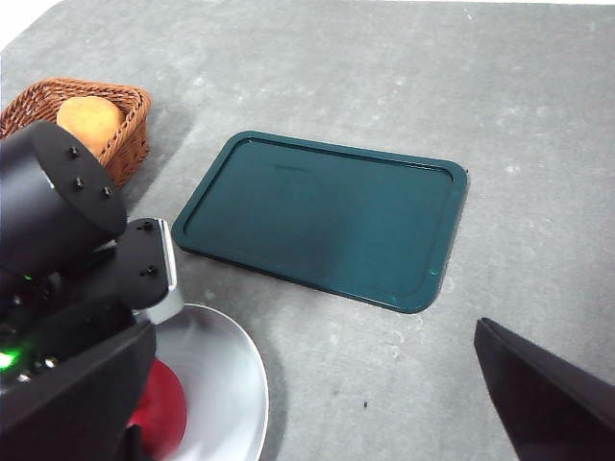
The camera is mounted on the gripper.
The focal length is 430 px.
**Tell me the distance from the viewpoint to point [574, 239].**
roughly 0.366 meters

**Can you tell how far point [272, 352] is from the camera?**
roughly 0.360 meters

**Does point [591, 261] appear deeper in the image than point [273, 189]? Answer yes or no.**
no

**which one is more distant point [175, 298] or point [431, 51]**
point [431, 51]

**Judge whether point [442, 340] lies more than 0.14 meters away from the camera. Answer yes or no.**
yes

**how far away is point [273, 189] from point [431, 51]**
roughly 0.274 meters

